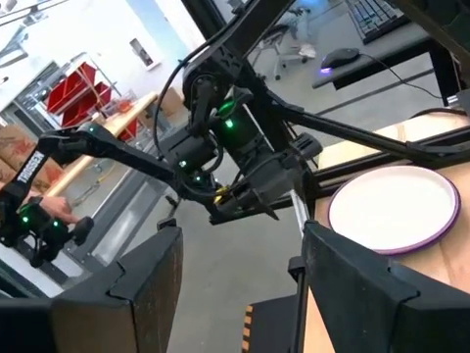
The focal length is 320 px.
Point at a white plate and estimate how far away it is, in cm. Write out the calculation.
Location: (394, 209)
Edge pixels: (329, 210), (458, 210)
Size in pixels = 458 − 329 = 129 px
Actual size ≈ 20.6 cm
Distance = focal length × actual size ÷ size in pixels = 320 × 20.6 ÷ 129 = 51.1 cm
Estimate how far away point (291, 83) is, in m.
3.703
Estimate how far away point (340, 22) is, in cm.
130.4
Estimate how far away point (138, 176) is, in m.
2.133
